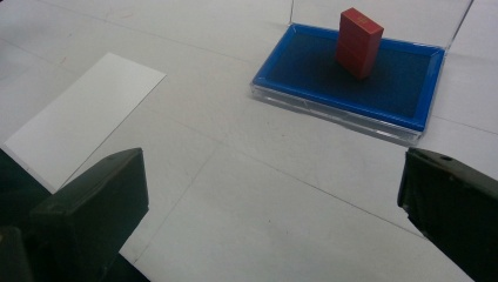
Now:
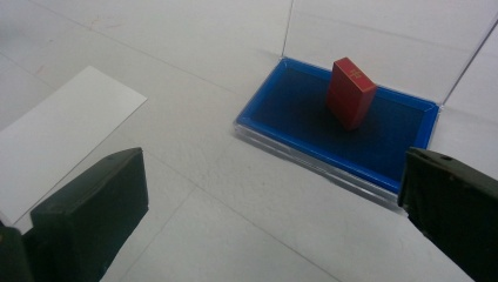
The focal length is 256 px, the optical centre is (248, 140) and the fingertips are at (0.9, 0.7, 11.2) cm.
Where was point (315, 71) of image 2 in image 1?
[323, 32]
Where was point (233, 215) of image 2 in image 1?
[257, 164]
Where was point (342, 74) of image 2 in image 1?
[349, 22]
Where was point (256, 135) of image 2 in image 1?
[272, 93]
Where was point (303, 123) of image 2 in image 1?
[316, 78]
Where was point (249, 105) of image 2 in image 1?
[263, 67]
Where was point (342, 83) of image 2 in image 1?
[350, 32]
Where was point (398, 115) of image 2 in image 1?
[406, 62]
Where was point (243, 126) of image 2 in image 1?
[259, 86]
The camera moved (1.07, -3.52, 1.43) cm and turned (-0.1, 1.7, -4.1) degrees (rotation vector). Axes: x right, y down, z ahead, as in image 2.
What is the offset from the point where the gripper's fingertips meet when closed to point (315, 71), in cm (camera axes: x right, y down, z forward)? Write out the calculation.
Match in image 1: (323, 32)
Lens distortion: small
Corrected for the turn = (323, 32) rotated by (0.1, -1.7, 4.1) degrees = (322, 38)
Disparity in y = 38 - 71 = -33 px
Pixels from centre = 38 - 140 = -102 px
Depth = (focal length * move down - pixels from centre * move ahead) / disparity = (256 * (-3.52) - (-102) * 1.43) / (-33) = (-901.12 - (-145.86)) / (-33) = -755.26 / (-33) = 22.9 cm
Right of the camera = (x - centre x) * depth / focal length = (315 - 248) * 22.9 / 256 = 6.0 cm
Down from the camera = (y - centre y) * depth / focal length = (71 - 140) * 22.9 / 256 = -6.2 cm
From the fingertips = (right, down, depth) - fingertips = (6.0, -6.2, 22.9) - (0.9, 0.7, 11.2) = (5.1, -6.9, 11.7) cm
Between the fingers? no
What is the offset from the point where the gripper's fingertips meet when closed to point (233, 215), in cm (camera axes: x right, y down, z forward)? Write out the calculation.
Match in image 1: (257, 164)
Lens distortion: small
Corrected for the turn = (257, 164) rotated by (0.1, -1.7, 4.1) degrees = (248, 164)
Disparity in y = 164 - 215 = -51 px
Pixels from centre = 164 - 140 = 24 px
Depth = (focal length * move down - pixels from centre * move ahead) / disparity = (256 * (-3.52) - 24 * 1.43) / (-51) = (-901.12 - 34.32) / (-51) = -935.44 / (-51) = 18.3 cm
Right of the camera = (x - centre x) * depth / focal length = (233 - 248) * 18.3 / 256 = -1.1 cm
Down from the camera = (y - centre y) * depth / focal length = (215 - 140) * 18.3 / 256 = 5.4 cm
From the fingertips = (right, down, depth) - fingertips = (-1.1, 5.4, 18.3) - (0.9, 0.7, 11.2) = (-2.0, 4.7, 7.1) cm
Between the fingers? no
